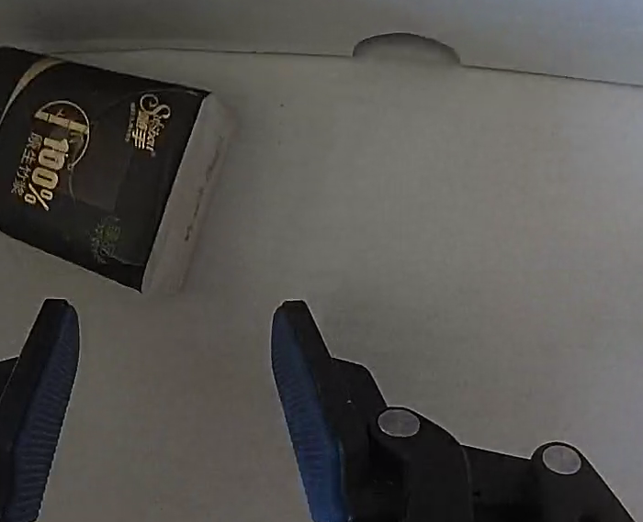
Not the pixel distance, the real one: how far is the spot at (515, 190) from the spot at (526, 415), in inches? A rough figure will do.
about 2 inches
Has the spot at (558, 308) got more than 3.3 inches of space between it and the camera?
yes
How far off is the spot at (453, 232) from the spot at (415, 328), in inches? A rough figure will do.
about 1 inch
